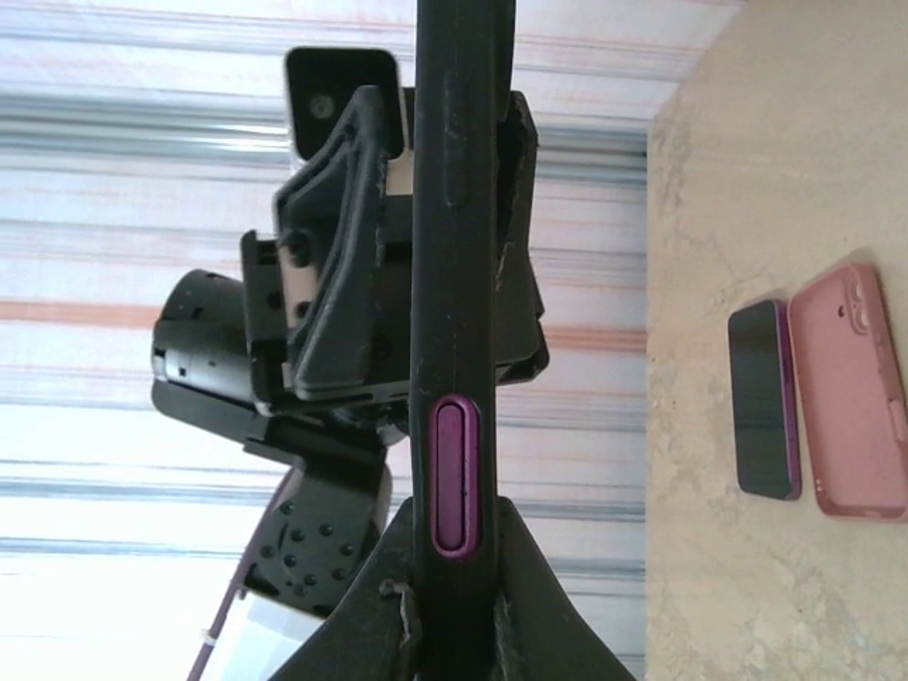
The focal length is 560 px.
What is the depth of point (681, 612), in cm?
55.8
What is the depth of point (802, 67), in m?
0.41
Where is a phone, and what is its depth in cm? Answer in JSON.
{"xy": [758, 327], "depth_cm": 42.9}
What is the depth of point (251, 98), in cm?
69.0
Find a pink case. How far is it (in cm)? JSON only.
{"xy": [846, 368], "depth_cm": 34.0}
